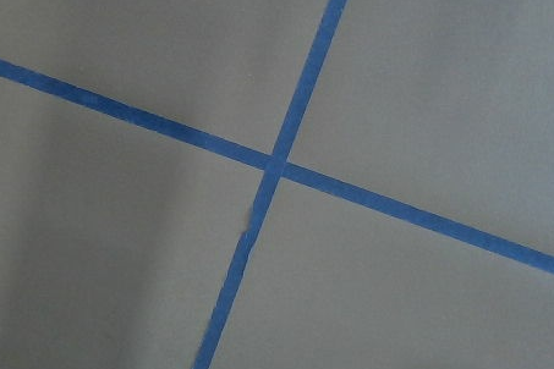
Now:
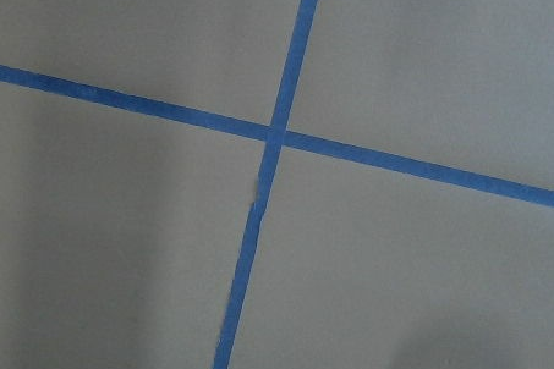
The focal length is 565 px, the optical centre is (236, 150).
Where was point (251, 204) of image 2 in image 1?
[242, 233]
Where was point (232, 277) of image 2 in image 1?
[214, 305]
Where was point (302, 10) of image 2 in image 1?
[318, 41]
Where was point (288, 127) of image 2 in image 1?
[288, 159]
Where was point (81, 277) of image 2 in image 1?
[59, 287]
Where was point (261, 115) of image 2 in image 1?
[263, 143]
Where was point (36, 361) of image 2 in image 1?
[3, 365]
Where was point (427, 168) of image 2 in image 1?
[427, 217]
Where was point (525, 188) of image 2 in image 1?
[525, 250]
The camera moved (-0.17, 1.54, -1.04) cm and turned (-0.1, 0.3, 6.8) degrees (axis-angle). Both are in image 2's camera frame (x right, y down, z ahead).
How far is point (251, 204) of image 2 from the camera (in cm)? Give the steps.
Same point in image 1: (242, 233)
Lens distortion: small
Without the rotation = (242, 233) rotated by (0.1, -0.3, -6.8) degrees = (249, 231)
Disparity in y = 231 - 204 = 27 px
Pixels from centre = 231 - 150 = 81 px
Depth = (focal length * move down - pixels from centre * move ahead) / disparity = (565 * 1.54 - 81 * (-1.04)) / 27 = (870.1 - (-84.24)) / 27 = 954.34 / 27 = 35.3 cm
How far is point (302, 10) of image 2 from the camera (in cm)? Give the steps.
Same point in image 1: (318, 41)
Lens distortion: small
Without the rotation = (318, 41) rotated by (0.1, -0.3, -6.8) degrees = (301, 31)
Disparity in y = 31 - 10 = 21 px
Pixels from centre = 31 - 150 = -119 px
Depth = (focal length * move down - pixels from centre * move ahead) / disparity = (565 * 1.54 - (-119) * (-1.04)) / 21 = (870.1 - 123.76) / 21 = 746.34 / 21 = 35.5 cm
